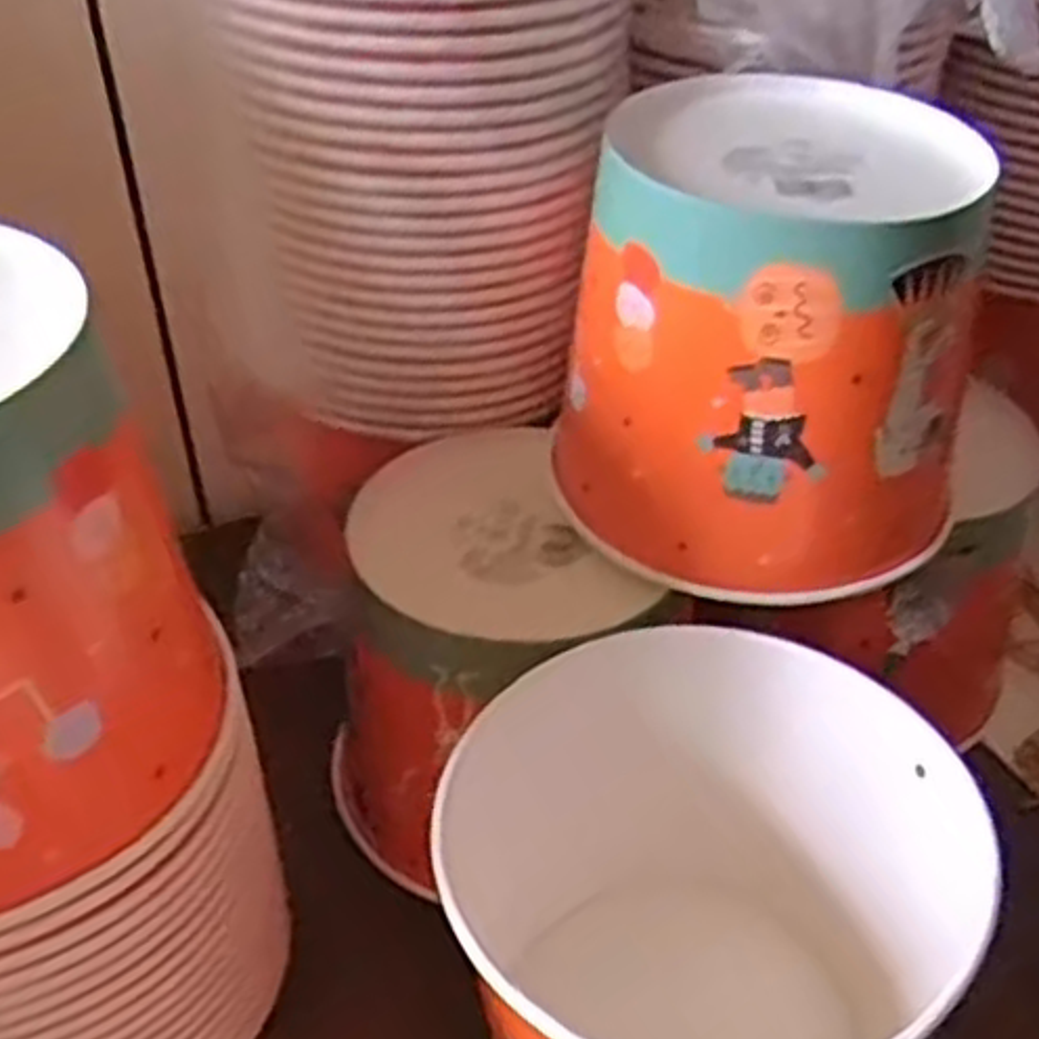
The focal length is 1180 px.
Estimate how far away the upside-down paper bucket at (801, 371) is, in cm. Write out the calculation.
Edges: (808, 76), (736, 600)
True size ~ 19.3 cm
Size in pixels = sqrt((808 - 736)**2 + (600 - 76)**2) = 529 px
Depth = focal length * true size / size in pixels = 1180 * 19.3 / 529 = 43.1 cm
